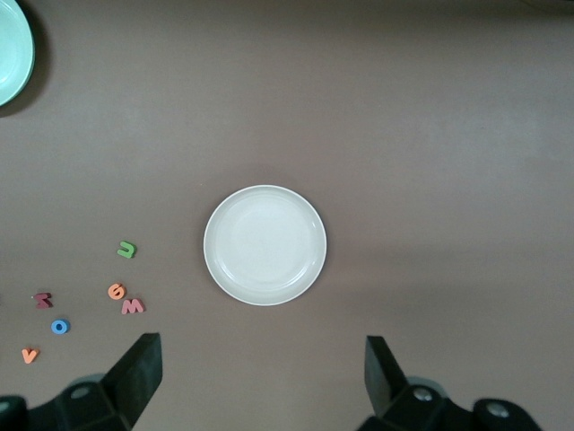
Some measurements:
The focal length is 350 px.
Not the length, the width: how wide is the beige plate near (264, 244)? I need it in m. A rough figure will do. 0.20m.
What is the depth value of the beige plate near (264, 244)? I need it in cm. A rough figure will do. 58cm.
